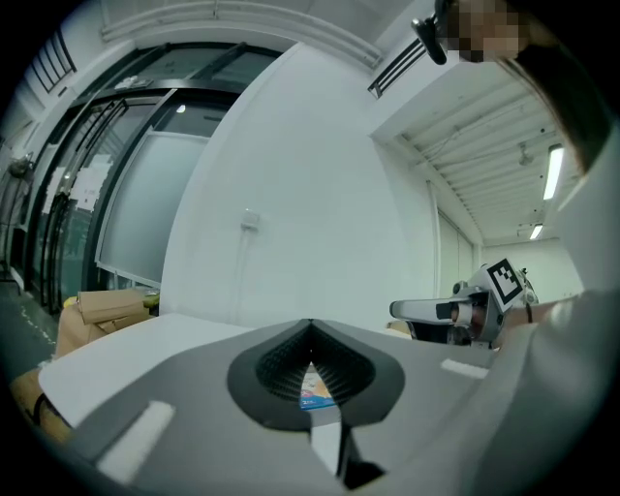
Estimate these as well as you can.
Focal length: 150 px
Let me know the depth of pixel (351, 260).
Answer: 894 millimeters
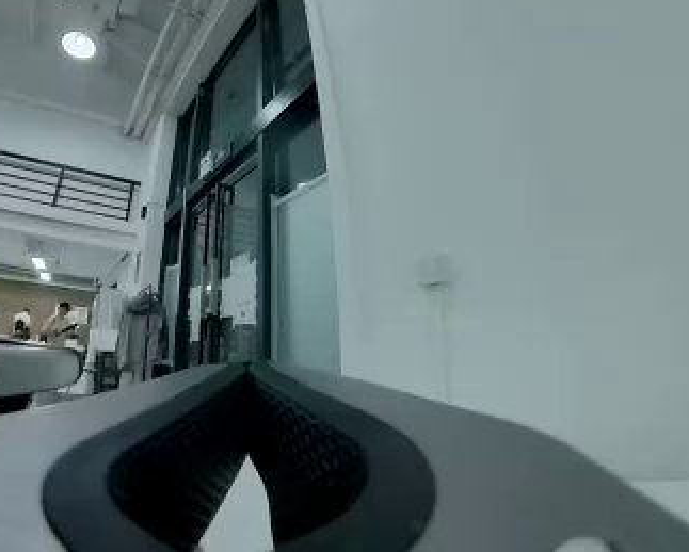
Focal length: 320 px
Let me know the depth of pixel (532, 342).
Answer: 770 millimeters
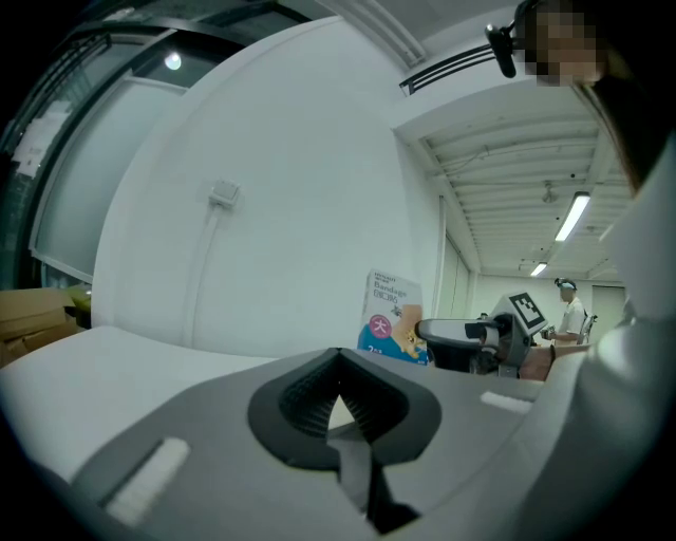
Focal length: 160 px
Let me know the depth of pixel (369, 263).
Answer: 878 millimeters
